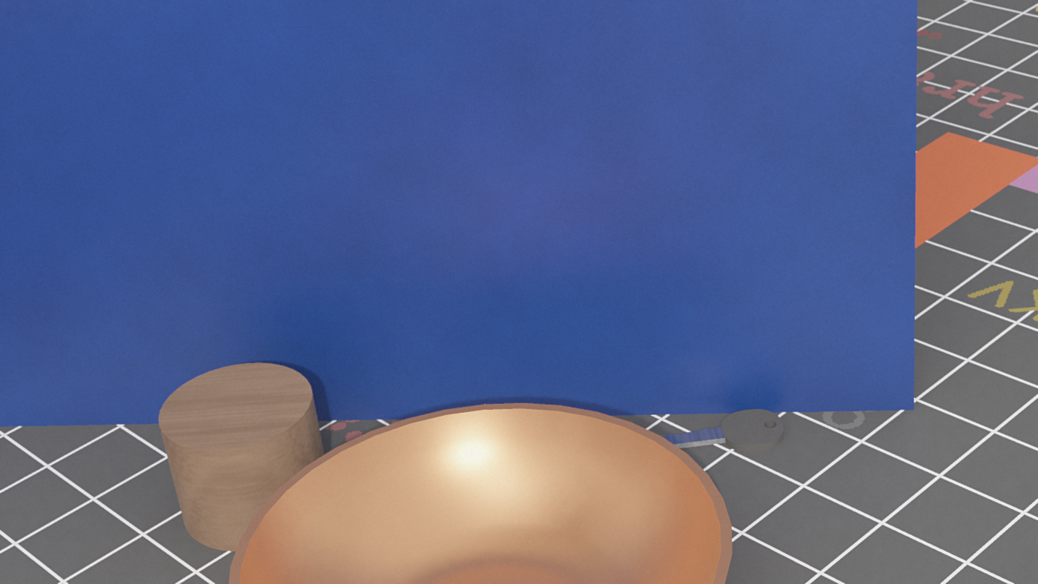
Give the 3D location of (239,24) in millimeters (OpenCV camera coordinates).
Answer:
(-85, -81, 538)

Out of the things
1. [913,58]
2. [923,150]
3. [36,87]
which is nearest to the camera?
[913,58]

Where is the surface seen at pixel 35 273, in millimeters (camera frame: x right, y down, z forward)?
(-162, -6, 595)

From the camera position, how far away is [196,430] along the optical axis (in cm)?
54.5

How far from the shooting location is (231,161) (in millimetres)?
563

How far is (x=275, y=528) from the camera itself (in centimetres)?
51.1

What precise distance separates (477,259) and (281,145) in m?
0.072

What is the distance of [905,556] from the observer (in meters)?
0.519

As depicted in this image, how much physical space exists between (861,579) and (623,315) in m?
0.118

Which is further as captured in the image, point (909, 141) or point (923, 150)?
point (923, 150)

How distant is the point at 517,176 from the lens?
554 millimetres

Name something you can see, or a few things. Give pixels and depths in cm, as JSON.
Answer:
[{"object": "cylinder", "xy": [236, 445], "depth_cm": 53.6}]

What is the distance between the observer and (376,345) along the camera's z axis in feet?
1.947

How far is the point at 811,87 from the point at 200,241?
0.667 ft

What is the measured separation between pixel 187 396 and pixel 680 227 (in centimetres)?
16.5

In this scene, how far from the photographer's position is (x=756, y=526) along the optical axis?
0.538 m

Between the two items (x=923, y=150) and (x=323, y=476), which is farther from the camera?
(x=923, y=150)

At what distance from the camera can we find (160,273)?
0.589 metres
